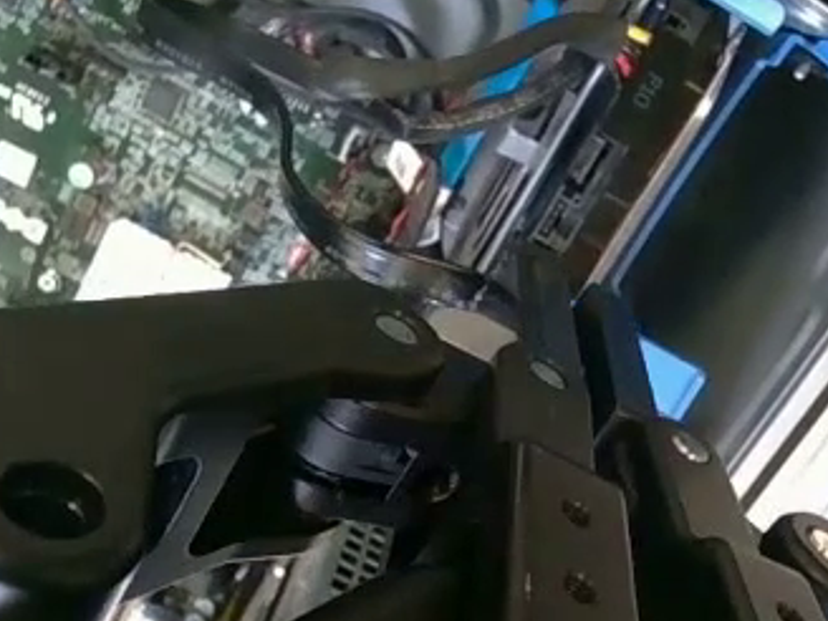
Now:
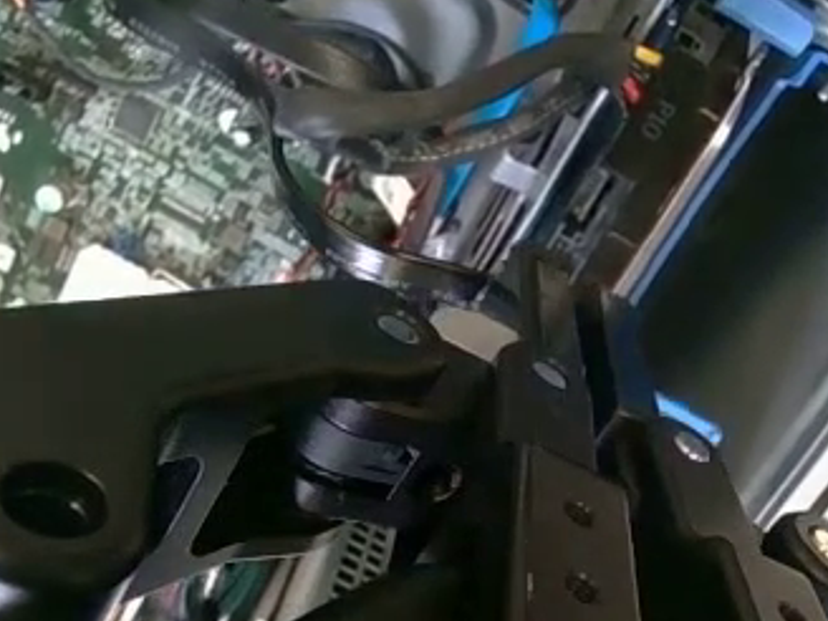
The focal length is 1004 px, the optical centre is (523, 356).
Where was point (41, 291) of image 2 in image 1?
[71, 264]
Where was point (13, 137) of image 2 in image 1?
[47, 117]
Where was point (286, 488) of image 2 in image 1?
on the gripper
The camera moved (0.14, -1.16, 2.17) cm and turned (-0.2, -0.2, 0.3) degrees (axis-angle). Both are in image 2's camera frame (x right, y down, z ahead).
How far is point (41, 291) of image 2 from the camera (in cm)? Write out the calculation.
Match in image 1: (71, 264)
Lens distortion: small
Without the rotation = (71, 264) rotated by (0.2, 0.2, -0.3) degrees = (75, 263)
Shift in x = 75 - 41 = 34 px
Pixels from centre = 75 - 523 = -448 px
Depth = (focal length * move right - pixels from centre * move ahead) / shift = (1004 * 0.14 - (-448) * 2.17) / 34 = (140.56 - (-972.16)) / 34 = 1112.72 / 34 = 32.7 cm
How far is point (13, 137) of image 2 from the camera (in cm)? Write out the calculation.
Match in image 1: (47, 117)
Lens distortion: small
Without the rotation = (47, 117) rotated by (0.2, 0.2, -0.3) degrees = (50, 116)
Shift in x = 50 - 13 = 37 px
Pixels from centre = 50 - 523 = -473 px
Depth = (focal length * move right - pixels from centre * move ahead) / shift = (1004 * 0.14 - (-473) * 2.17) / 37 = (140.56 - (-1026.41)) / 37 = 1166.97 / 37 = 31.5 cm
